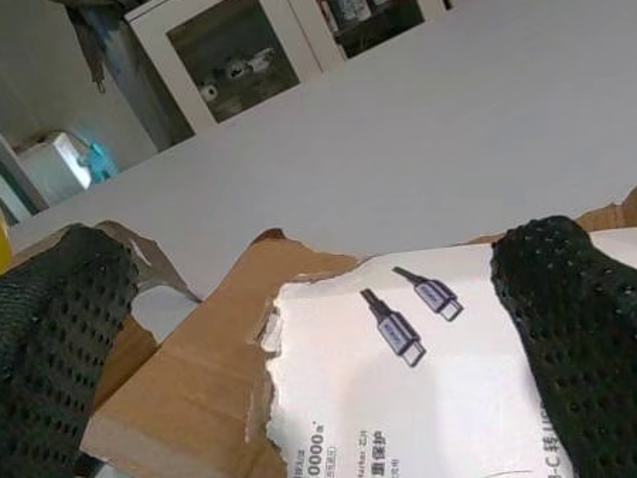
Query: From this vantage point, how far off is pixel <329, 344>? Tell me briefly.
Result: Close to 16.2 centimeters.
Query: Find the distance between pixel <496, 245> and the camera. Tell me briefly.
Result: About 10.8 centimeters from the camera.
Query: Tell me which of pixel <544, 420> and pixel <85, 388> sits nearer to the lens. Tell me briefly.
Result: That would be pixel <85, 388>.
Query: Give the depth of pixel <95, 374> relative to the camera. Tell me briefly.
Result: Close to 8.6 centimeters.
Query: Which one is more distant from the lens: pixel <547, 375> or pixel <40, 352>? Tell me briefly.
Result: That would be pixel <547, 375>.
Query: Estimate how far pixel <85, 388> lies from pixel <496, 245> in the physical scene. Tell me briefly.
Result: I get 7.4 centimeters.
Query: Distance from pixel <329, 344> to pixel <547, 375>? Tell me briefly.
Result: That's roughly 7.7 centimeters.
